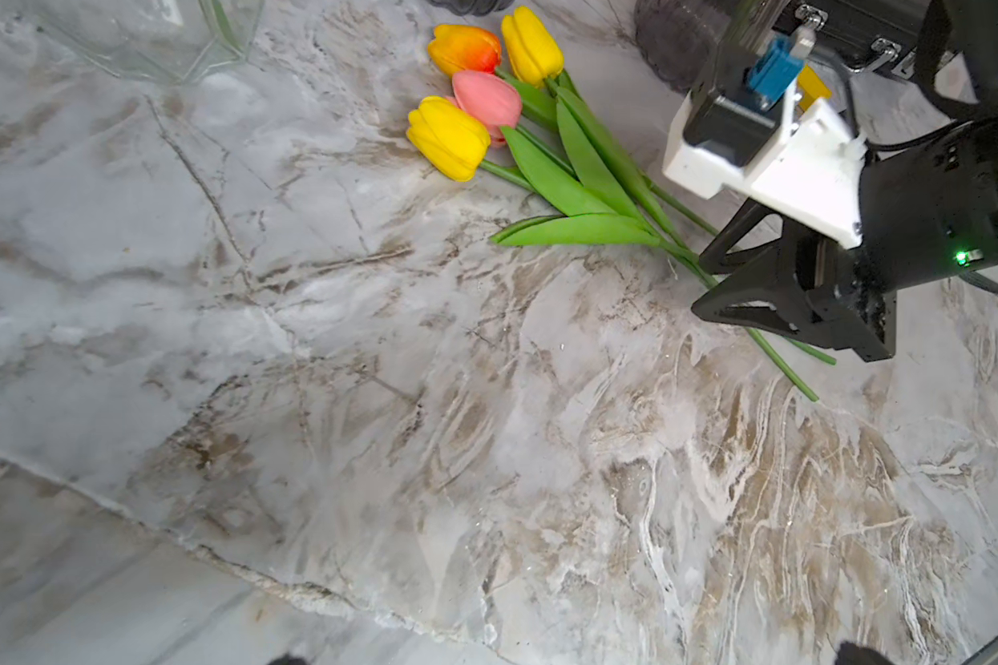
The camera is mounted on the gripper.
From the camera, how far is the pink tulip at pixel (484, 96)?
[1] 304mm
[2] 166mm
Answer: [1] 304mm
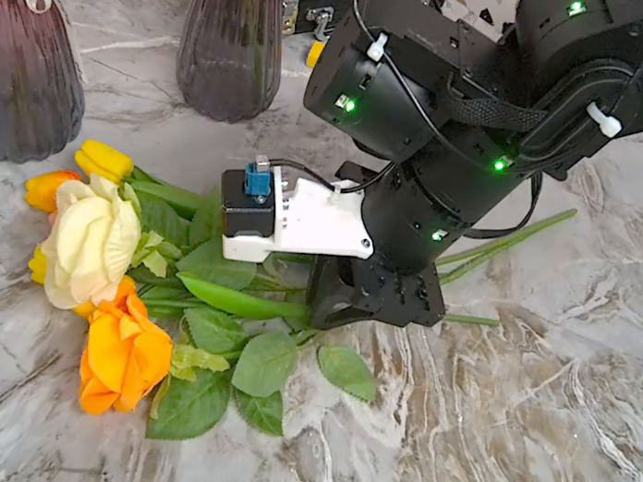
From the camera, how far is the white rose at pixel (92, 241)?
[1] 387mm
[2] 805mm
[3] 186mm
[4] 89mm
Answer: [1] 387mm
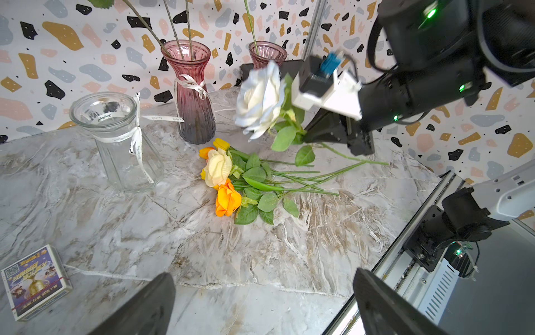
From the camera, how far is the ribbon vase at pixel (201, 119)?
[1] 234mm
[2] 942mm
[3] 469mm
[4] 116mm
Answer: [3] 469mm
